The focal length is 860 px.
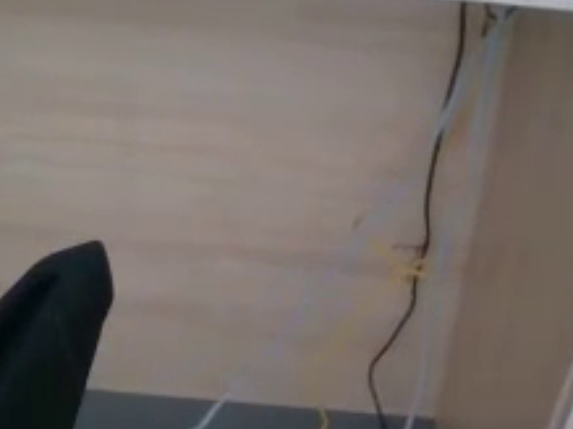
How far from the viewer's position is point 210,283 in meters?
1.171

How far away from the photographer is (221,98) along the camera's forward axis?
3.207 ft

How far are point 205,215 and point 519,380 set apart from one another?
0.547 m

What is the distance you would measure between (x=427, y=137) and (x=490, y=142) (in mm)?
88

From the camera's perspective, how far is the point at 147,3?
0.921m

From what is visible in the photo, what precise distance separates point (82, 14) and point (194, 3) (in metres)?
0.121

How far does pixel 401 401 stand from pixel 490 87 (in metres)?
0.578

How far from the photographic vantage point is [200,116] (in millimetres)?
997

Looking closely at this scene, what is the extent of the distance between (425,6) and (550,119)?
0.300 m

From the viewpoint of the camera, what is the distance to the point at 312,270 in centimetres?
112.4

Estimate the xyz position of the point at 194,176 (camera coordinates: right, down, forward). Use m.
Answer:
(-0.106, -0.042, 1.054)

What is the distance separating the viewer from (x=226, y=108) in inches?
38.84

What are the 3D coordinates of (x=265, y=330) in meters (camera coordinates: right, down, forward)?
(-0.027, 0.167, 1.214)

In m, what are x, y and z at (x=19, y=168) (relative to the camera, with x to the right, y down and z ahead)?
(-0.318, -0.051, 1.089)

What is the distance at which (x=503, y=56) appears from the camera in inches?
32.90

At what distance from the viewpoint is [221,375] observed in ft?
4.247

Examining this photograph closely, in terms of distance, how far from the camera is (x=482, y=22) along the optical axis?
830 mm
